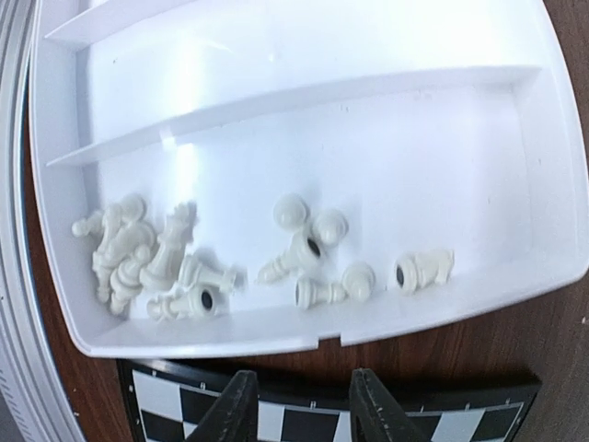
> Relative distance to fingertips: is the divider at (103, 20) or the white plastic tray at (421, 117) closer?
Go with the white plastic tray.
